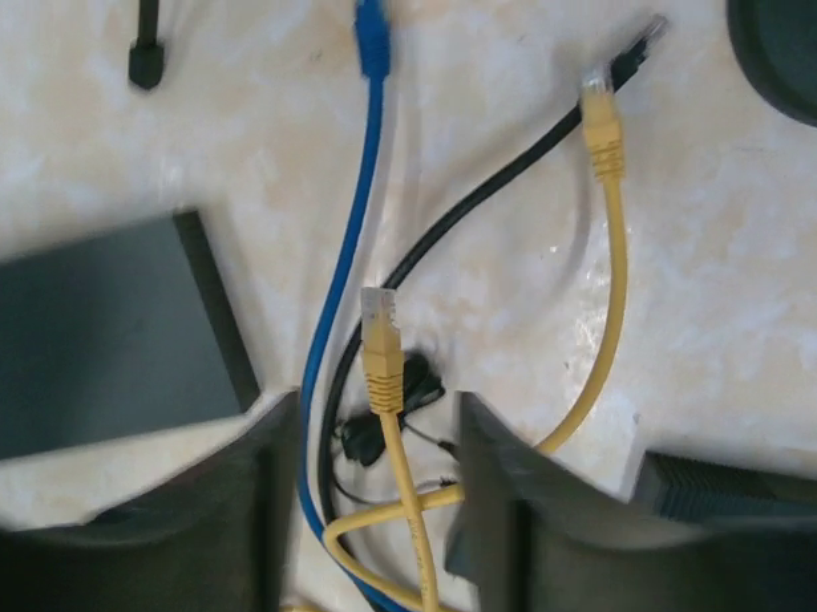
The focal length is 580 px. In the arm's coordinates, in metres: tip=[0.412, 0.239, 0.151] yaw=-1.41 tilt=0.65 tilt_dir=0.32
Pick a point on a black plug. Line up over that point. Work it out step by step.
Black plug: pixel (148, 52)
Where the gripper would land: (418, 305)
Gap right in the picture ≈ -0.112 m
Gap up in the picture ≈ 0.109 m
Picture right, in the arm's axes = (cos(yaw), sin(yaw)) = (cos(-1.41), sin(-1.41)) = (0.160, -0.987)
Picture up, in the arm's axes = (-sin(yaw), cos(yaw)) = (0.987, 0.160)
Move = gap right * picture right + gap up * picture up = -0.112 * (0.160, -0.987) + 0.109 * (0.987, 0.160) = (0.090, 0.128) m
Goal = tip + move = (0.412, 0.239) + (0.090, 0.128) = (0.502, 0.367) m
Distance to move = sqrt(0.090^2 + 0.128^2) = 0.156 m
Lined up before moving (within 0.02 m)? 0.156 >= 0.02, so no
